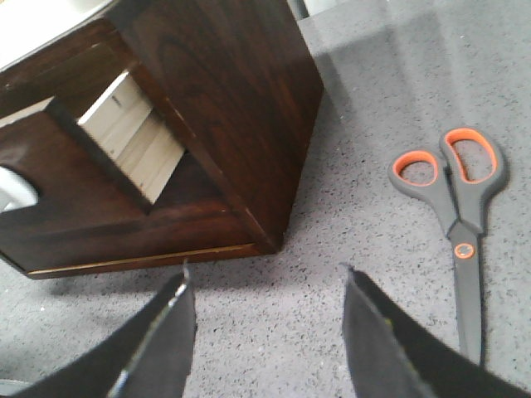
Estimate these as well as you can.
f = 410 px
Operator: What is the separation between the fingertips and the scissors near column 458, row 198?
A: 18.2cm
B: 34.7cm
Robot: A
